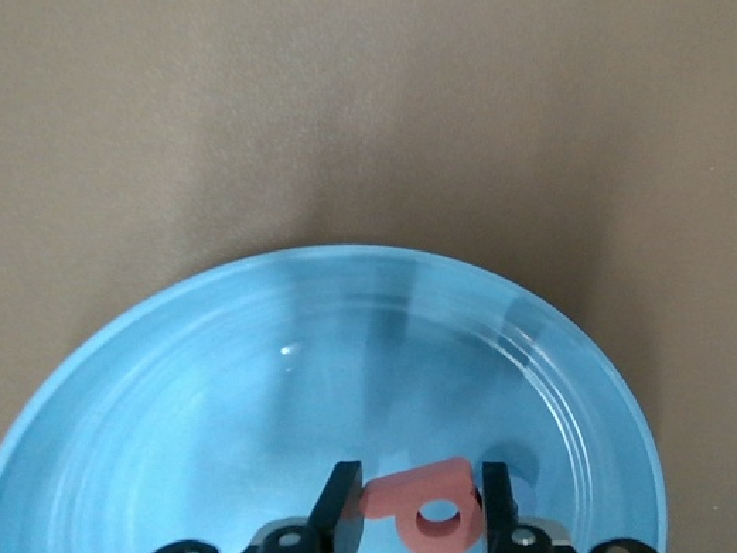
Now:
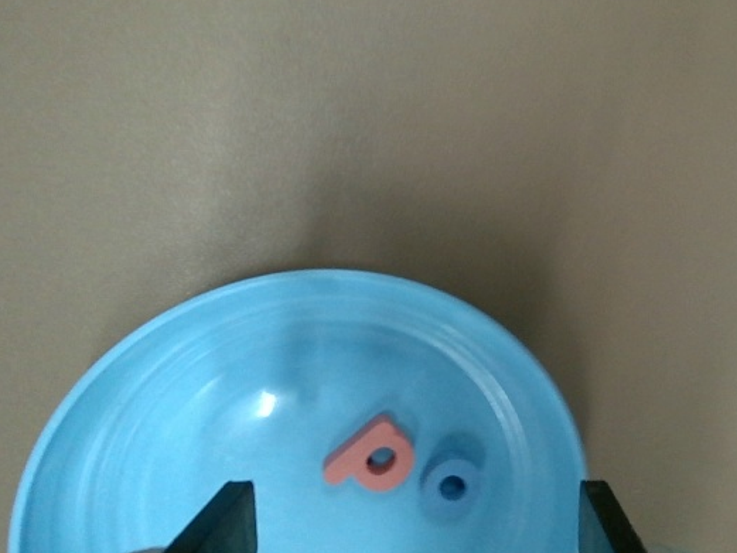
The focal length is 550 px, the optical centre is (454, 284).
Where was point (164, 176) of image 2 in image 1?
[146, 134]
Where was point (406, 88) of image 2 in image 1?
[440, 20]
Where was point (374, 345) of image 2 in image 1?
[405, 339]
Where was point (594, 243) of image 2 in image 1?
[670, 211]
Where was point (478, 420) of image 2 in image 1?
[532, 427]
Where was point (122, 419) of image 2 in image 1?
[102, 432]
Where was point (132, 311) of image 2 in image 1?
[113, 301]
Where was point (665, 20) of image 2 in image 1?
out of view
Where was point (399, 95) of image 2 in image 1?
[431, 29]
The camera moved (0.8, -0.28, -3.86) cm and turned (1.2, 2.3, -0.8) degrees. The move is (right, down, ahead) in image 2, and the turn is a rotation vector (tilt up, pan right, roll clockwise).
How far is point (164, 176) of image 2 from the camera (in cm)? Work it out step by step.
In image 1: (146, 134)
Lens distortion: small
Without the rotation = (146, 134) rotated by (-1.2, -2.3, 0.8) degrees = (120, 138)
Shift in x = 120 − 164 = -44 px
Pixels from centre = 120 − 454 = -334 px
Depth = (focal length × move right − pixels from centre × move ahead) ÷ shift = (550 × 0.8 − (-334) × (-3.86)) ÷ (-44) = (440 − 1289.24) ÷ (-44) = -849.24 ÷ (-44) = 19.3 cm
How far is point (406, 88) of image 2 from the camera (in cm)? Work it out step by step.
In image 1: (440, 20)
Lens distortion: small
Without the rotation = (440, 20) rotated by (-1.2, -2.3, 0.8) degrees = (422, 33)
Shift in y = 33 − 88 = -55 px
Pixels from centre = 33 − 284 = -251 px
Depth = (focal length × move down − pixels from centre × move ahead) ÷ shift = (550 × (-0.28) − (-251) × (-3.86)) ÷ (-55) = (-154 − 968.86) ÷ (-55) = -1122.86 ÷ (-55) = 20.4 cm
